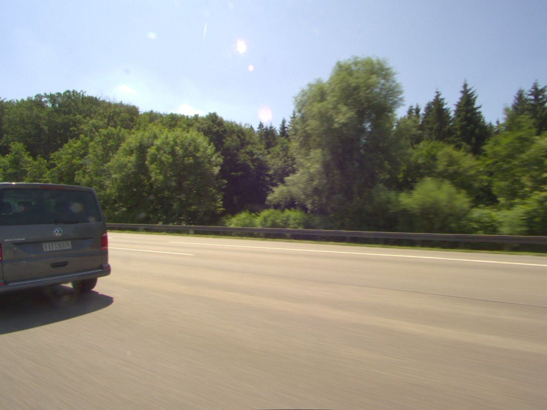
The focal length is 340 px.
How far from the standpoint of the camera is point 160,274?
8.36 metres

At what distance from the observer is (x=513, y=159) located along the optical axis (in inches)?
854

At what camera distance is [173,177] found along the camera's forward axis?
36.9 meters

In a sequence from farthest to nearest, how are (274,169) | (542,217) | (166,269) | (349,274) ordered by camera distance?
(274,169) > (542,217) > (166,269) > (349,274)

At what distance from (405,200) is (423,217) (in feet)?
8.62

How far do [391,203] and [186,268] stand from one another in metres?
17.2

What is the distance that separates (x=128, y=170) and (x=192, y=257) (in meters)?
29.8

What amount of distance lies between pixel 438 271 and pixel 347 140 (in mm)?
19858

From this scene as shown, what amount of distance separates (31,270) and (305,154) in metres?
28.7

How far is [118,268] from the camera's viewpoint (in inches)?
206

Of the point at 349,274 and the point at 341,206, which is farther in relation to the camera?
the point at 341,206

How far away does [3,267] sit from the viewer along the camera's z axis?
14.6 ft

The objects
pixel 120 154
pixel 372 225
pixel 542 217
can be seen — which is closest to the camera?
pixel 542 217

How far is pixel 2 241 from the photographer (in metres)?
4.55

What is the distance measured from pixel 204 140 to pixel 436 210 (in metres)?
27.6

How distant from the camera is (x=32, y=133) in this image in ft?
221

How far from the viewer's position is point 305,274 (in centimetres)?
816

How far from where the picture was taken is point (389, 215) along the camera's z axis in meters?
23.6

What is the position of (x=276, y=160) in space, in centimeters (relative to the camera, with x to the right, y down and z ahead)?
(50, -609, 4754)

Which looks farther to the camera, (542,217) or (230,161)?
(230,161)

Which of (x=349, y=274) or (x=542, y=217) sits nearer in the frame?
(x=349, y=274)

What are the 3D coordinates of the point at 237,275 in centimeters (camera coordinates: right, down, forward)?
(-87, 162, 810)

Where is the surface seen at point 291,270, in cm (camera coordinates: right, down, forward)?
(48, 166, 880)
